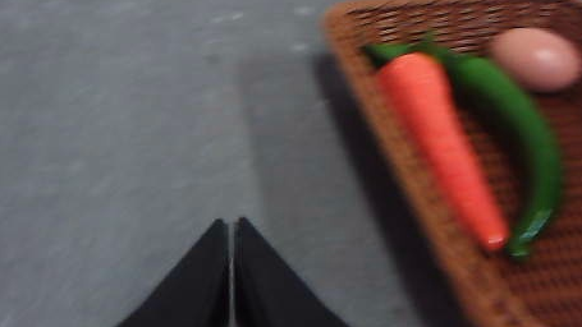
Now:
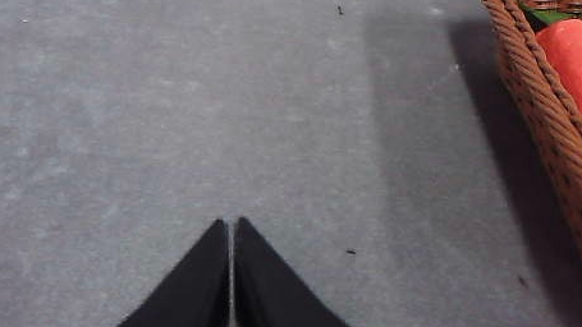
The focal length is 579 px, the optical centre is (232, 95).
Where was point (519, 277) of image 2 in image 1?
[397, 308]
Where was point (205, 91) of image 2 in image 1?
[90, 169]
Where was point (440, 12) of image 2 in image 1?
[303, 47]
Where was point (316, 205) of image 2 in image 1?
hidden
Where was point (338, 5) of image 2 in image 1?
[210, 54]
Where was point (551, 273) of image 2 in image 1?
[420, 295]
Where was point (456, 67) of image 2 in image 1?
[323, 102]
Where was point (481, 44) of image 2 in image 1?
[342, 75]
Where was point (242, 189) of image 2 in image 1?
[137, 270]
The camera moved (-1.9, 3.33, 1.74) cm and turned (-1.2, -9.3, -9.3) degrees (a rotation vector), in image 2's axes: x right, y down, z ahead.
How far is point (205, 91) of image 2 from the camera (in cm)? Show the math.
Same point in image 1: (90, 169)
Lens distortion: small
Corrected for the turn = (90, 169) rotated by (1.2, 9.3, 9.3) degrees = (178, 139)
Parallax in y = 139 - 91 = 48 px
Pixels from centre = 139 - 95 = 44 px
Depth = (focal length × move down - pixels from centre × move ahead) / parallax = (579 × 3.33 - 44 × 1.74) / 48 = (1928.07 - 76.56) / 48 = 1851.51 / 48 = 38.6 cm
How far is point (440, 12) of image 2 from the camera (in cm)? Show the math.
Same point in image 1: (303, 47)
Lens distortion: small
Corrected for the turn = (303, 47) rotated by (1.2, 9.3, 9.3) degrees = (409, 53)
Parallax in y = 53 - 12 = 41 px
Pixels from centre = 53 - 95 = -42 px
Depth = (focal length × move down - pixels from centre × move ahead) / parallax = (579 × 3.33 - (-42) × 1.74) / 41 = (1928.07 - (-73.08)) / 41 = 2001.15 / 41 = 48.8 cm
